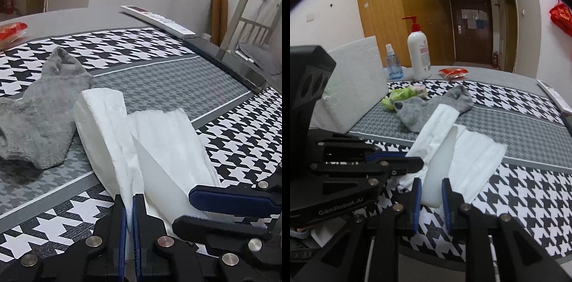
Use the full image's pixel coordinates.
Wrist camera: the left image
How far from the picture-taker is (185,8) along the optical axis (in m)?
1.598

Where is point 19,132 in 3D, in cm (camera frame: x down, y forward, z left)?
(-0.6, 12.2, 8.1)

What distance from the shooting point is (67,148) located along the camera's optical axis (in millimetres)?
148

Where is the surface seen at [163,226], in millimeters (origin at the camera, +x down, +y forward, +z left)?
(39, 91, -11)

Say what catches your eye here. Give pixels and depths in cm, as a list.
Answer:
- grey sock (39, 121): 14.4 cm
- houndstooth tablecloth (256, 127): 23.2 cm
- white tissue sheet (171, 144): 17.1 cm

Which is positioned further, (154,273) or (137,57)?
(137,57)

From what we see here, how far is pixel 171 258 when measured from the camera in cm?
6.9

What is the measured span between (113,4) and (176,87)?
1.275 metres

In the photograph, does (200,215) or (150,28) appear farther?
(150,28)

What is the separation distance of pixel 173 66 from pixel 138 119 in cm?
14.1

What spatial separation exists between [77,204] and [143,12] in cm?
43.3

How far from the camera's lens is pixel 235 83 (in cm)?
29.8

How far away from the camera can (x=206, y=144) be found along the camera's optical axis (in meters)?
0.188

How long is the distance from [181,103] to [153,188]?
0.116m

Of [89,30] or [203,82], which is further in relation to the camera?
[89,30]

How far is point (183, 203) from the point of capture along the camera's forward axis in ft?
0.450

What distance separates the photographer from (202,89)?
0.254 m

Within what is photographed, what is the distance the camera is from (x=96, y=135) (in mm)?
126
